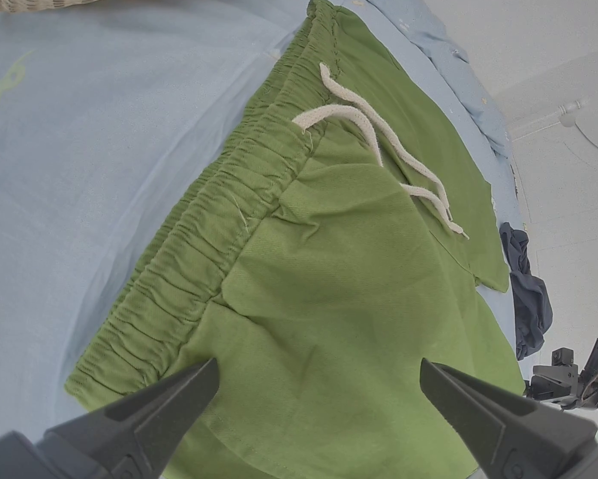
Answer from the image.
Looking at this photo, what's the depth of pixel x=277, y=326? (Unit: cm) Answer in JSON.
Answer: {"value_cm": 9.6}
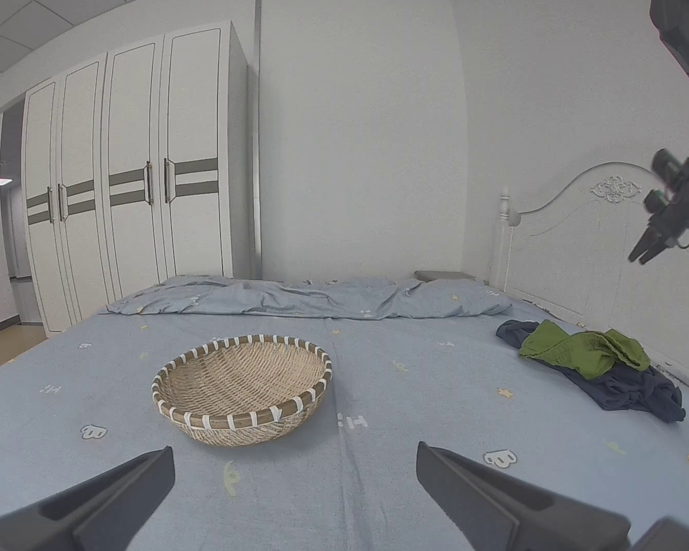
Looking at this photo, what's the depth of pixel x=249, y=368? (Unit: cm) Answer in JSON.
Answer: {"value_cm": 48.1}
